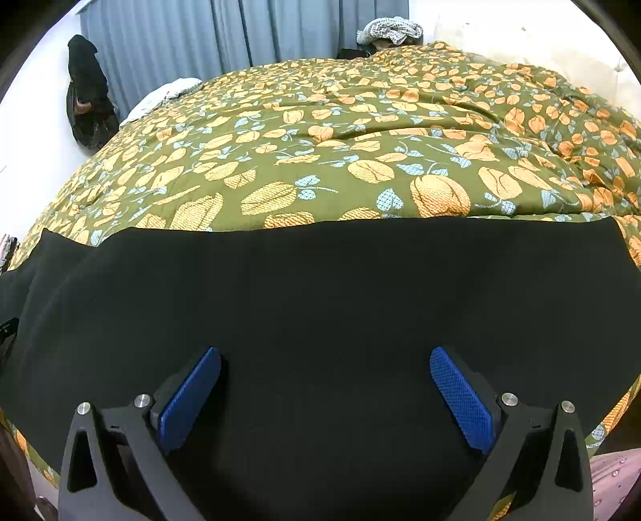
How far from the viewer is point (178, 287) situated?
4.83 inches

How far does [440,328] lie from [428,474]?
6.4 centimetres

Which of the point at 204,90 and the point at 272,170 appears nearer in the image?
the point at 272,170

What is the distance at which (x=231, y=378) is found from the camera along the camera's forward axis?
0.095m

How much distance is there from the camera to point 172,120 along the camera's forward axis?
1.615 ft

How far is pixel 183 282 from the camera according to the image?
0.124 m

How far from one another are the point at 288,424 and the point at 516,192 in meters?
0.233

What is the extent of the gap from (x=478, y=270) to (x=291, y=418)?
11.8 cm

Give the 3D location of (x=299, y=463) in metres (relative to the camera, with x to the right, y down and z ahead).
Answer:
(-0.009, 0.071, 0.073)

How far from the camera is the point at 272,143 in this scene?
0.272 meters

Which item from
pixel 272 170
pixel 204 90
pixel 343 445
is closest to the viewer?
pixel 343 445

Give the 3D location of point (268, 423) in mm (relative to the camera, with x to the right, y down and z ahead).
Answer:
(-22, 59, 84)

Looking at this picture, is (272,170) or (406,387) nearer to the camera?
(406,387)

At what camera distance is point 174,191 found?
0.220 m

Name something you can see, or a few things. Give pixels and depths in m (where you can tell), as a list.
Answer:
- quilt [360, 132]: 0.276 m
- crumpled cloth [390, 29]
- pants [320, 289]: 0.118 m

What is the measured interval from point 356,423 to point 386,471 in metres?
0.024

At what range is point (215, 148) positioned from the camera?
28.2cm

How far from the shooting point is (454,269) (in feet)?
0.389
